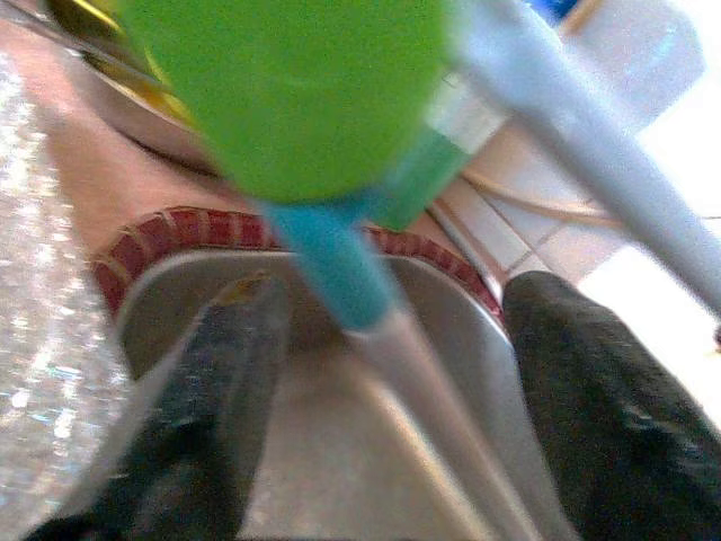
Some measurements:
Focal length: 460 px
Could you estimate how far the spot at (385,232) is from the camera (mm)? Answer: 353 mm.
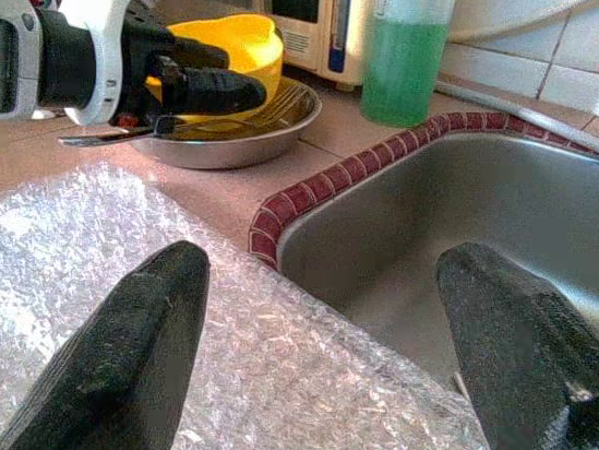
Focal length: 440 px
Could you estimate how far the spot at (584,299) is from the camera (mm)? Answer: 411 mm.
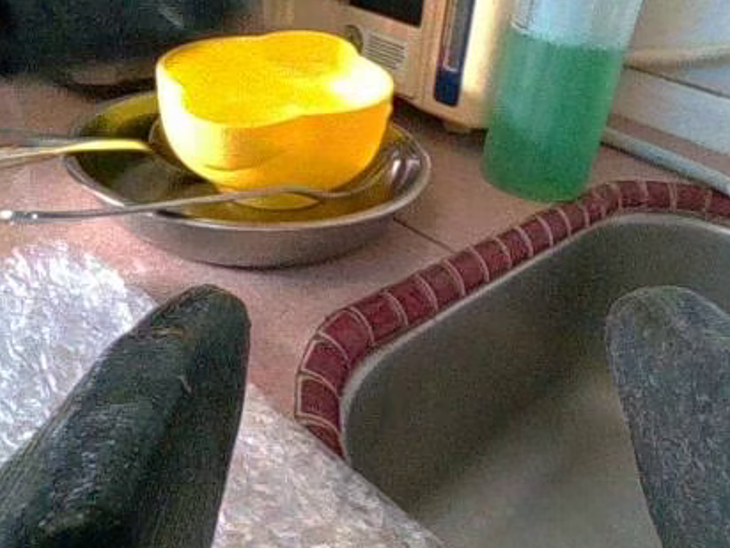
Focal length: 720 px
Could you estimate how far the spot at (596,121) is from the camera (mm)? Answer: 364 mm.
